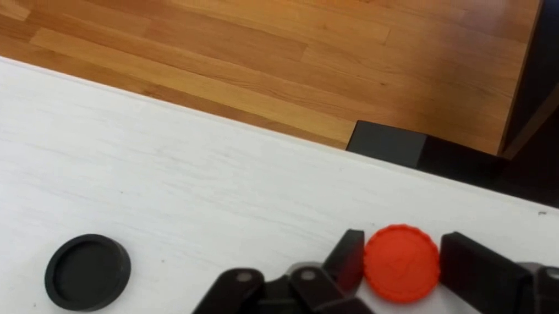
Operator: Confirm or deny: the black disc near column 87, row 272 is wider than 5 cm. Format: JSON
Robot: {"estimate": false}
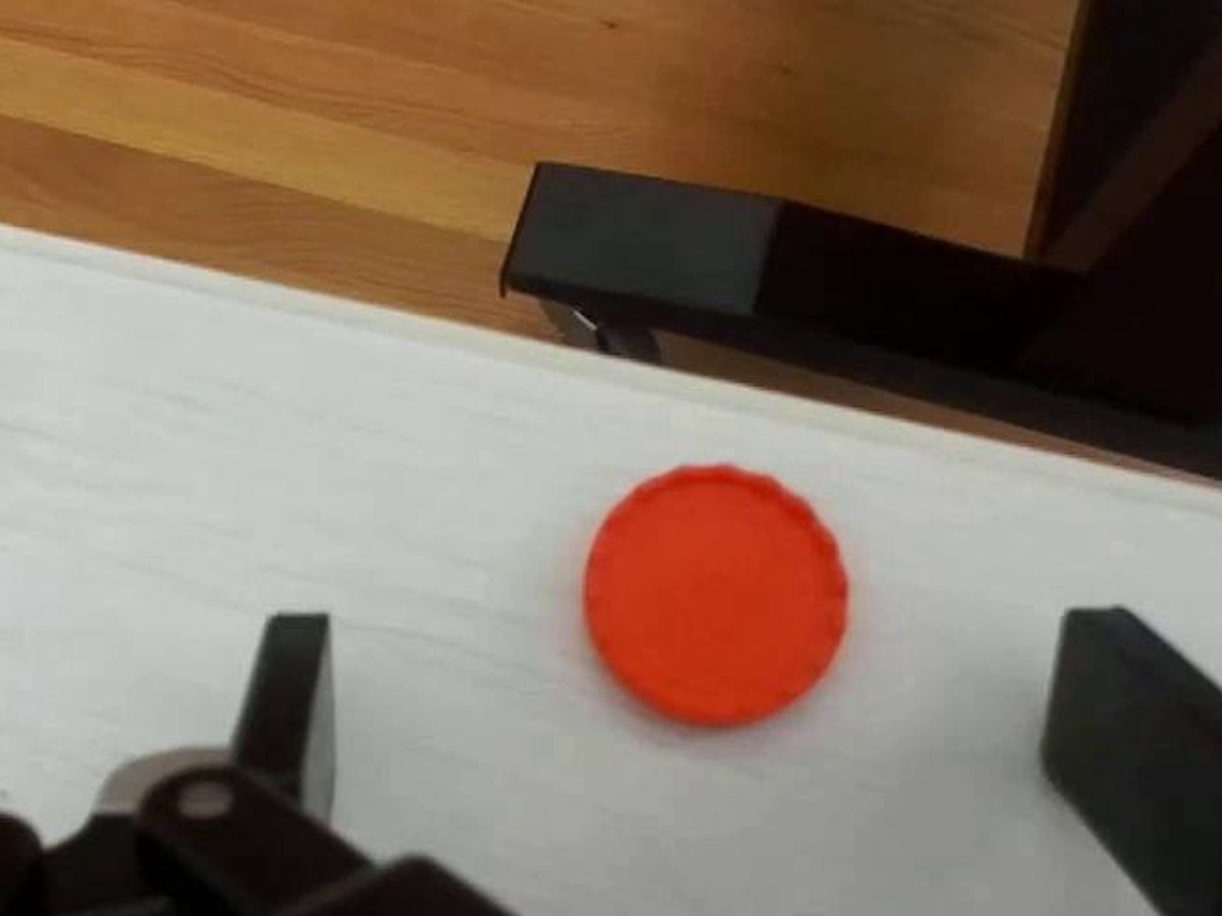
Operator: Confirm or deny: the flat orange-red circle near column 714, row 595 is wider than 2.1 cm. Format: JSON
Robot: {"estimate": true}
